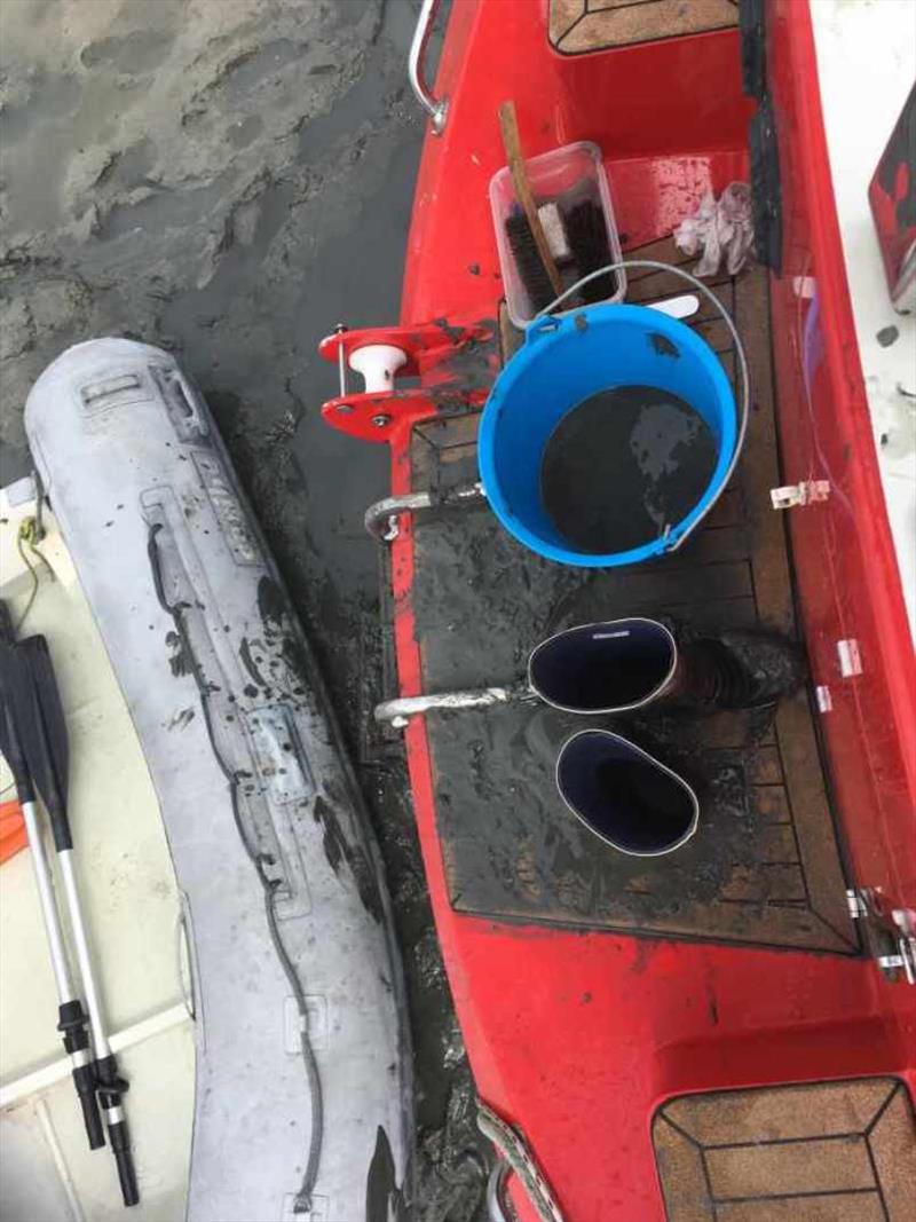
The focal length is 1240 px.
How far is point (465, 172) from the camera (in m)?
1.697
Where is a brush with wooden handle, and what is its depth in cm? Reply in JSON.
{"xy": [527, 190], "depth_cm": 145.6}
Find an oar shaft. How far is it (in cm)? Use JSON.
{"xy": [64, 983], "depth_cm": 190.1}
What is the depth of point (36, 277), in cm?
232.1
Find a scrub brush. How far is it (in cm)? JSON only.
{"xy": [527, 219], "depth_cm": 155.9}
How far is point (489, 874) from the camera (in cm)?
151.0
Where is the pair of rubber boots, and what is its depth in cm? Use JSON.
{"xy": [638, 685], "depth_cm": 145.2}
